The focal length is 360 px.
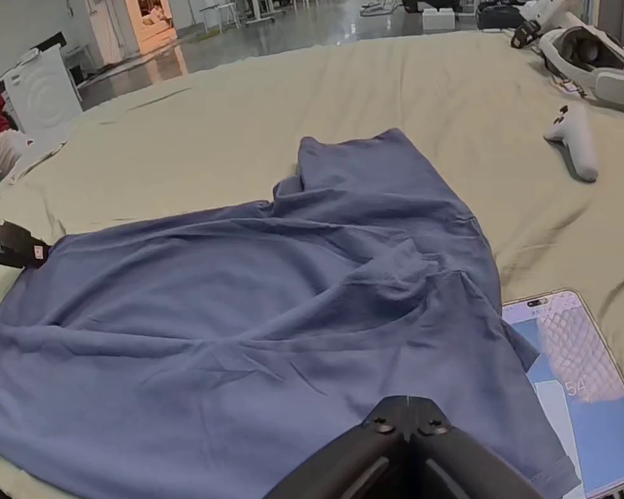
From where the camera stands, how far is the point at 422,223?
306 millimetres

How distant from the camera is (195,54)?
4.368 metres

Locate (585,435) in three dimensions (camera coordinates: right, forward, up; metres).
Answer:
(0.155, 0.153, -0.117)

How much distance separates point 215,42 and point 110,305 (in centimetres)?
535.8

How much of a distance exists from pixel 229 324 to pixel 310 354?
3.27 inches

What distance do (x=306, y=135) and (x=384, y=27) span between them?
11.520 ft

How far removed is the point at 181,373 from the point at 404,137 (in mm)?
351

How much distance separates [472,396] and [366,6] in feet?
17.319

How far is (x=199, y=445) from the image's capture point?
0.706 ft

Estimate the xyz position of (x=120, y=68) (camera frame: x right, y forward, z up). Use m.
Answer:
(-3.680, 5.591, 3.140)

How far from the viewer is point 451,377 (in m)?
0.195

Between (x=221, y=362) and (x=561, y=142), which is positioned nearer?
(x=221, y=362)

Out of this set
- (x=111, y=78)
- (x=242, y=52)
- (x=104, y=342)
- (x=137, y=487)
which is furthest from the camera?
(x=111, y=78)

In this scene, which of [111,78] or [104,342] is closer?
[104,342]

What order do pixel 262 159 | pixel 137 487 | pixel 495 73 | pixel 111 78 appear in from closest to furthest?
pixel 137 487 → pixel 262 159 → pixel 495 73 → pixel 111 78

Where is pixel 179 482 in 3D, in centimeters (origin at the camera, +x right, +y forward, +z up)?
(-9.5, 19.6, -14.6)

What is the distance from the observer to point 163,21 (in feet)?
19.856

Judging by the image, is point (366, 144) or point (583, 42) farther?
point (583, 42)

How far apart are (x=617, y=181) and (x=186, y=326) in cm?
46.6

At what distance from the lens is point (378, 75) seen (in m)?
0.642

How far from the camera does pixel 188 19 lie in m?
5.852

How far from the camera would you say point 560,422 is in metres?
0.165

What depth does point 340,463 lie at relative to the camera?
7.3 centimetres
